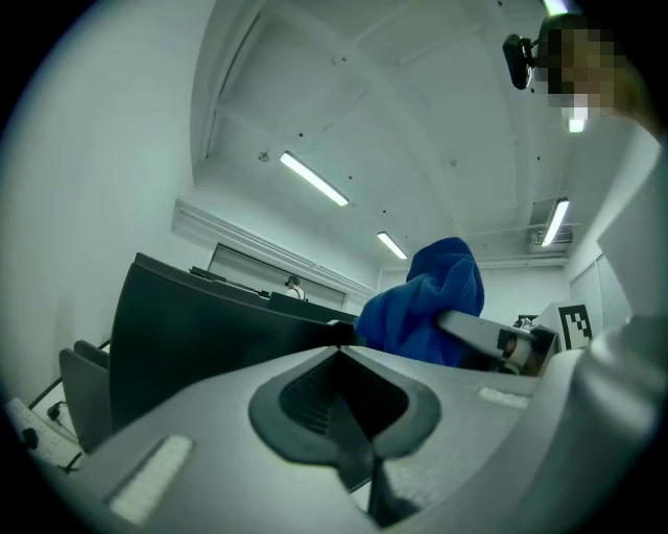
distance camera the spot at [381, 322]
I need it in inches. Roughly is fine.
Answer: Depth: 6 inches.
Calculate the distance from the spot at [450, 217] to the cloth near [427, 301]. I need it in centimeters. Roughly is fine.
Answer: ~343 centimeters
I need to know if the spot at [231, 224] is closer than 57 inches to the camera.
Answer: No
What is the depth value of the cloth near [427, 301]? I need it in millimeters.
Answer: Depth: 127 millimeters.
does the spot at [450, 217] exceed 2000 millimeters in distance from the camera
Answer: Yes
